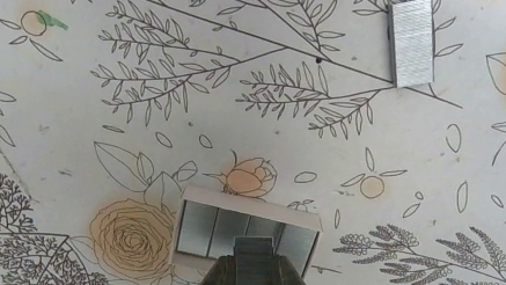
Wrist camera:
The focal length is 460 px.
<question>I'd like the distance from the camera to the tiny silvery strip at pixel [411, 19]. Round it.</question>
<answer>I'd say 14 centimetres.</answer>
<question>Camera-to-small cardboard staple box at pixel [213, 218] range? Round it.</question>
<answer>Its depth is about 17 centimetres.</answer>
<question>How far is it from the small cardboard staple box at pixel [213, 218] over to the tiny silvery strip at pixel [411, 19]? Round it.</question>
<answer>They're about 10 centimetres apart.</answer>
